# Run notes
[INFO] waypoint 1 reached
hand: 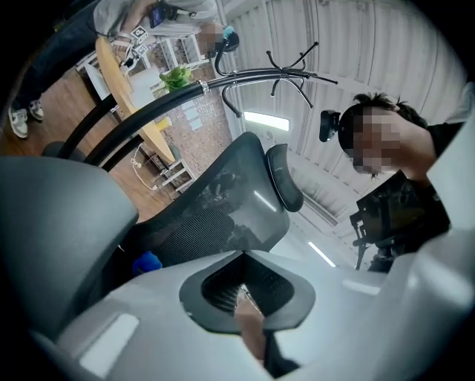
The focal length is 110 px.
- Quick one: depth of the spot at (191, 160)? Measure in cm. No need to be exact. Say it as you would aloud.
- two hundred eighty-nine centimetres
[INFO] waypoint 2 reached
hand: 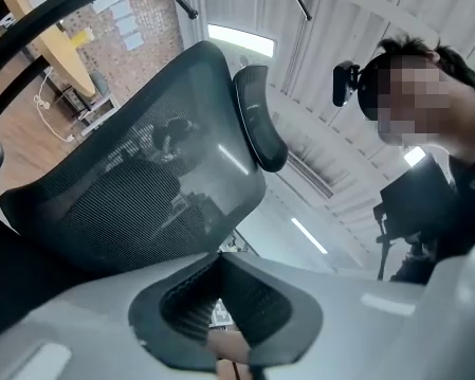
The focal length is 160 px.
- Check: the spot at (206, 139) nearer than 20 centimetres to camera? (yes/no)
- no
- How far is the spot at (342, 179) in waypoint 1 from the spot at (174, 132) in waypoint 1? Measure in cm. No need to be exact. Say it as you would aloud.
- three hundred seventy-nine centimetres
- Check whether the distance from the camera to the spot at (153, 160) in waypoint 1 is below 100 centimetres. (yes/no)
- no
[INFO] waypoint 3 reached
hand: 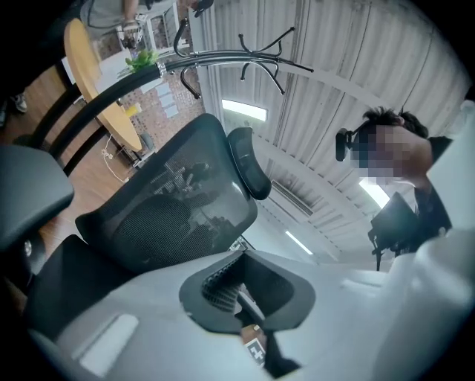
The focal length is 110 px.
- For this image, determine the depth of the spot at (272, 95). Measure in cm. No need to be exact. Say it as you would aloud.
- one hundred sixty-seven centimetres
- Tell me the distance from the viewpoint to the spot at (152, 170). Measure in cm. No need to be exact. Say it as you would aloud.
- twenty-two centimetres
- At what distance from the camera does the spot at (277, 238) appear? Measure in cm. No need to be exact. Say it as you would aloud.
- three hundred eighty-eight centimetres
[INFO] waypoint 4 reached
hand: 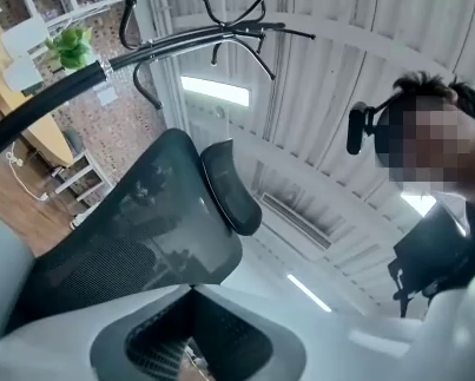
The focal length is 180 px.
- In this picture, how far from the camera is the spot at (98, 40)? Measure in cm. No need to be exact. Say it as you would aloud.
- one hundred fifty-six centimetres
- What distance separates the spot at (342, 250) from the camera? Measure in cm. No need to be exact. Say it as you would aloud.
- two hundred eighty-nine centimetres
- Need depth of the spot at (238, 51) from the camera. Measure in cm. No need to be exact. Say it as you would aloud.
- two hundred centimetres
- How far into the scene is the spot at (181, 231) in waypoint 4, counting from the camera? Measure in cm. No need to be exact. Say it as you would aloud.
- forty-three centimetres
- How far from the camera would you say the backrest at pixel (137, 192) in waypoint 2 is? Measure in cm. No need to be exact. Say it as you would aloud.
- twenty-four centimetres
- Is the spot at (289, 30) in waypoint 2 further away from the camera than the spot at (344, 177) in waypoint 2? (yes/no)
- no
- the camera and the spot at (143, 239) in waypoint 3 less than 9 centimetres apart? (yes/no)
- no
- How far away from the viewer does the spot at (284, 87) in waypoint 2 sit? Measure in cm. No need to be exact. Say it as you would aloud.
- two hundred seventeen centimetres
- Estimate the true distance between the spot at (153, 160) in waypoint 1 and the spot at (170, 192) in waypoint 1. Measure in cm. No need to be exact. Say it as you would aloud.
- eighty-five centimetres
